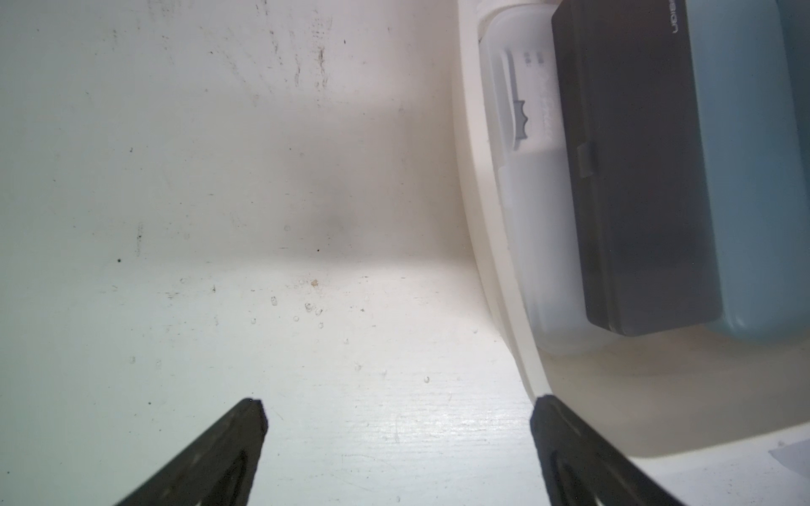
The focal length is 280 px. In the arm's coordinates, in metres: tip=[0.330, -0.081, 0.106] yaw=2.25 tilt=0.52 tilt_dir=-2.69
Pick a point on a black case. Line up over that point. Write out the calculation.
Black case: pixel (622, 49)
Where the gripper would land: (383, 336)
Gap right in the image ≈ 0.137 m
Gap up in the image ≈ 0.162 m
Image right, in the arm's axes = (cos(yaw), sin(yaw)) = (cos(2.25), sin(2.25)) = (-0.628, 0.778)
Image up, in the arm's axes = (-sin(yaw), cos(yaw)) = (-0.778, -0.628)
Move = gap right × image right + gap up × image up = 0.137 × (-0.628, 0.778) + 0.162 × (-0.778, -0.628) = (-0.212, 0.005) m
Goal = tip + move = (0.330, -0.081) + (-0.212, 0.005) = (0.118, -0.076) m
Length of the move = √((-0.212)² + 0.005²) = 0.212 m
Lined up before moving (within 0.02 m)? 0.212 ≥ 0.02, so no
